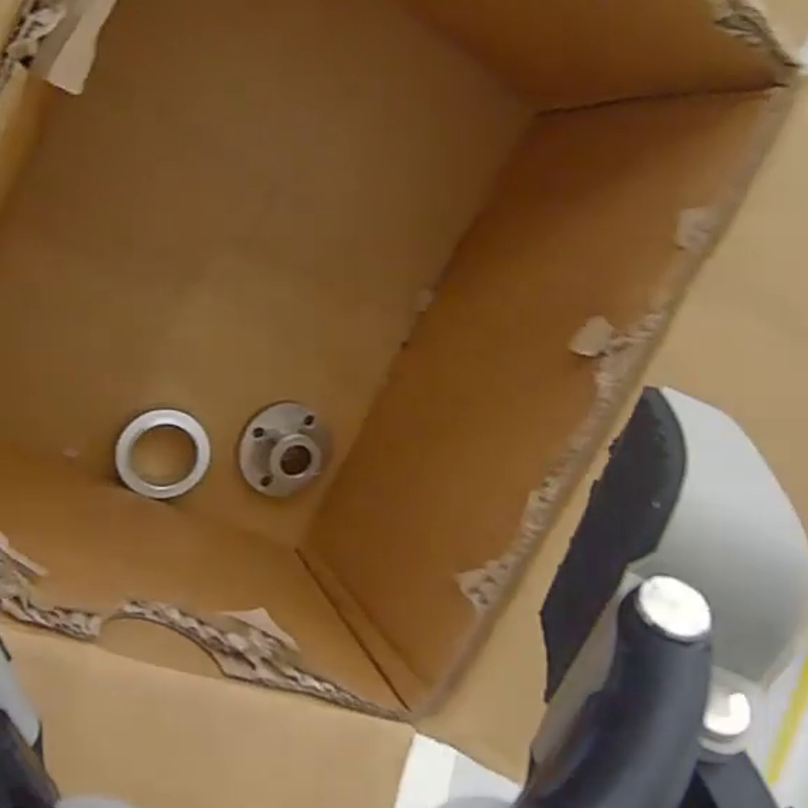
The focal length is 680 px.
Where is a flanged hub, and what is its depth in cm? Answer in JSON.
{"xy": [287, 450], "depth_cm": 38.2}
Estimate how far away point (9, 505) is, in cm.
26.5
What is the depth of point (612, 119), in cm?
31.4
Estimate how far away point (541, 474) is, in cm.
25.8
